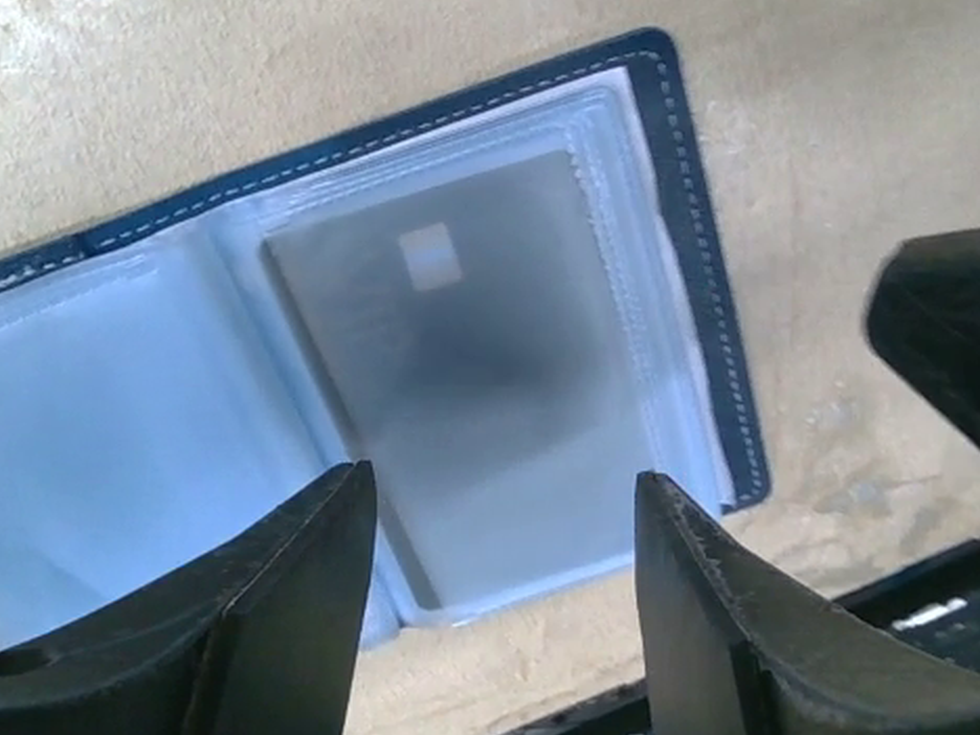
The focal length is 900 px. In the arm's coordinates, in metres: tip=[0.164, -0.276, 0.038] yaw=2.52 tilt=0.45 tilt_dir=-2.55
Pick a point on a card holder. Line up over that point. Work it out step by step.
Card holder: pixel (428, 302)
Where the gripper would land: (486, 423)
Offset right in the picture ≈ -0.009 m
Offset up in the picture ≈ 0.026 m
Picture right, in the arm's axes = (cos(yaw), sin(yaw)) = (cos(2.52), sin(2.52)) = (-0.813, 0.582)
Picture up, in the arm's axes = (-sin(yaw), cos(yaw)) = (-0.582, -0.813)
Move = offset right × picture right + offset up × picture up = -0.009 × (-0.813, 0.582) + 0.026 × (-0.582, -0.813) = (-0.008, -0.026) m
Target = tip + move = (0.164, -0.276) + (-0.008, -0.026) = (0.156, -0.302) m
Length of the move = √((-0.008)² + (-0.026)²) = 0.027 m
Lined up to begin with (within 0.02 m)? 0.027 ≥ 0.02, so no
